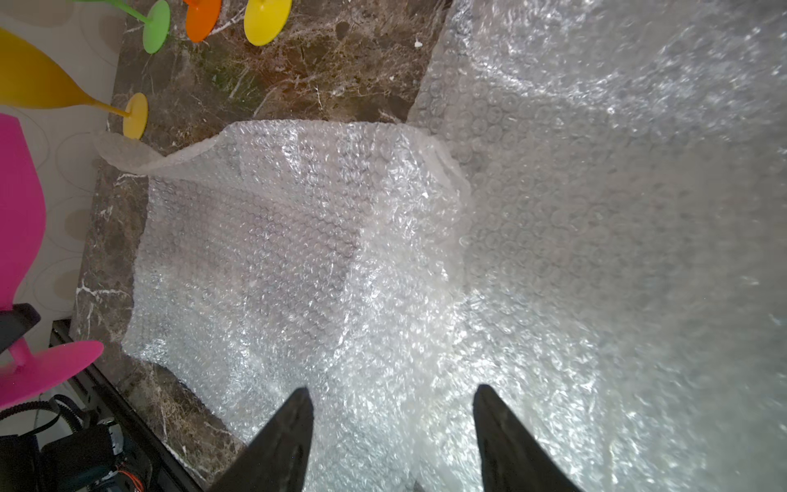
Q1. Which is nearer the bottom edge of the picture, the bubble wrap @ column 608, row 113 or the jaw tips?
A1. the jaw tips

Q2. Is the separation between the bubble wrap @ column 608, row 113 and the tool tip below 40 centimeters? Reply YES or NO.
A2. YES

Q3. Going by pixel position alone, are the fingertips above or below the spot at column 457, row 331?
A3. below

